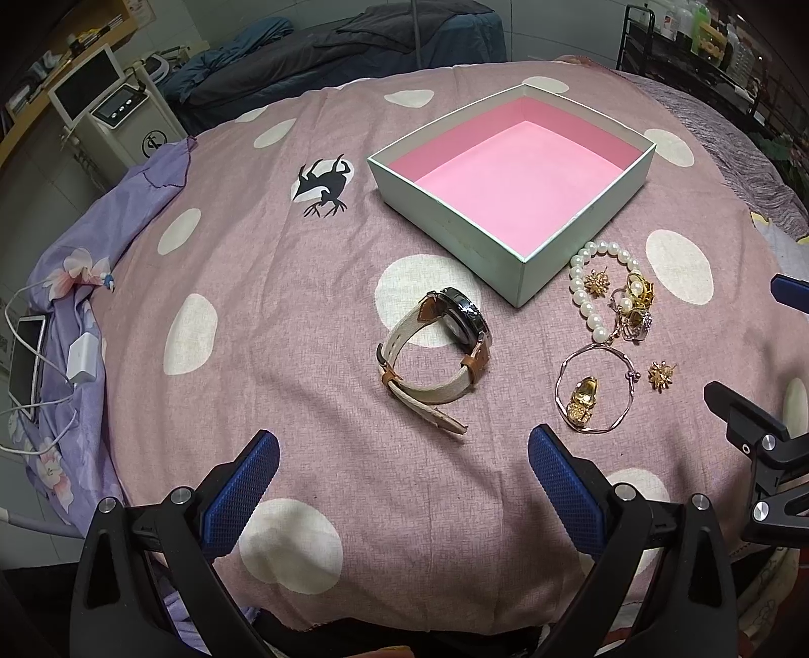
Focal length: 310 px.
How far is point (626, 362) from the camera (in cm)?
15.1
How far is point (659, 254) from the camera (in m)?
0.169
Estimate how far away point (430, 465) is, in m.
0.154
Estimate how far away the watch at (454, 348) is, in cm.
15.1
